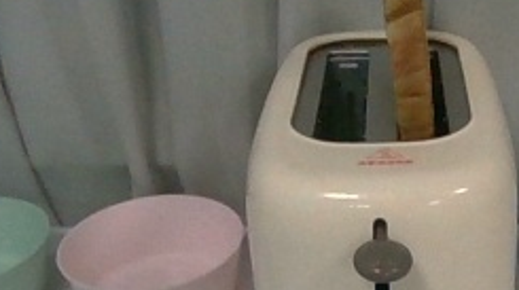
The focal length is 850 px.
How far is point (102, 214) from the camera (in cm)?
56.8
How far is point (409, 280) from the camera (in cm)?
37.3
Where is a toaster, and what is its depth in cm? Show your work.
Position in the image: (382, 238)
Endpoints: (251, 242), (513, 242)
Apparent size = 513 - 251 = 262 px
Actual size ≈ 12.0 cm
Distance = focal length · actual size / apparent size = 850 · 12.0 / 262 = 38.9 cm
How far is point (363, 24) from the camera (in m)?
0.527
